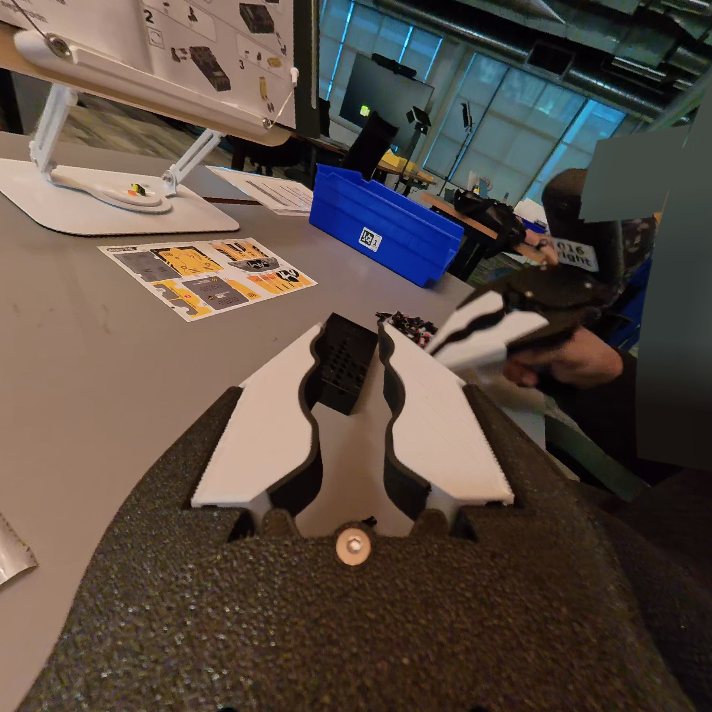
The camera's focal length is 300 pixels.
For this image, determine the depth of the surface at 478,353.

9.4 in

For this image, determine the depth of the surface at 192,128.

147.1 in

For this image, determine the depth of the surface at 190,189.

19.2 in

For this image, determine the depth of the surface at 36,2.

7.7 in

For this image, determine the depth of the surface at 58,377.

7.0 in

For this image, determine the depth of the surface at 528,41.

166.4 in

